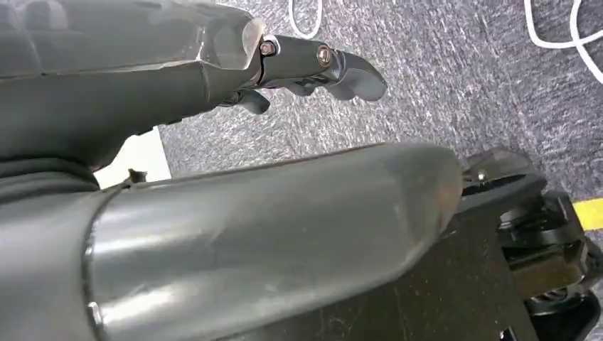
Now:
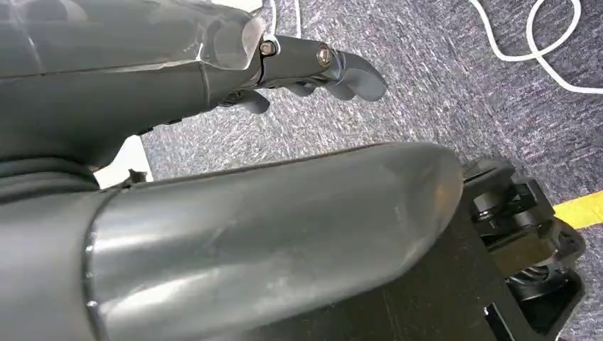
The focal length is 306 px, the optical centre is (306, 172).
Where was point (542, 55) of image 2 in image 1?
[584, 44]
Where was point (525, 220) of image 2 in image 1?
[552, 238]
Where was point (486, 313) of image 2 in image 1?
[502, 337]
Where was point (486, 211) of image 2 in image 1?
[508, 221]
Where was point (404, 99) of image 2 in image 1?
[425, 79]
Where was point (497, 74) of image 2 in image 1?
[529, 61]
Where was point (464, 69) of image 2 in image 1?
[494, 52]
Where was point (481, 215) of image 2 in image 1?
[501, 225]
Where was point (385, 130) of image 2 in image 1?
[401, 111]
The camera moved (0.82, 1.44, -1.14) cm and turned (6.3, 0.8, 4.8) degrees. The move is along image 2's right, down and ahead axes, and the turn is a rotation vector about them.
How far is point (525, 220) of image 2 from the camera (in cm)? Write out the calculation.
Same point in image 1: (552, 238)
Lens distortion: small
Without the rotation = (552, 238) rotated by (-6.3, -0.8, -4.8) degrees = (558, 252)
Shift in x = 558 - 525 = 33 px
Pixels from centre = 558 - 306 = 252 px
Depth = (focal length * move right - pixels from centre * move ahead) / shift = (306 * 0.82 - 252 * (-1.14)) / 33 = (250.92 - (-287.28)) / 33 = 538.2 / 33 = 16.3 cm
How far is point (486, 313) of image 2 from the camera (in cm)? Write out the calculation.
Same point in image 1: (502, 337)
Lens distortion: small
Without the rotation = (502, 337) rotated by (-6.3, -0.8, -4.8) degrees = (524, 363)
Shift in y = 363 - 313 = 50 px
Pixels from centre = 363 - 172 = 191 px
Depth = (focal length * move down - pixels from centre * move ahead) / shift = (306 * 1.44 - 191 * (-1.14)) / 50 = (440.64 - (-217.74)) / 50 = 658.38 / 50 = 13.2 cm
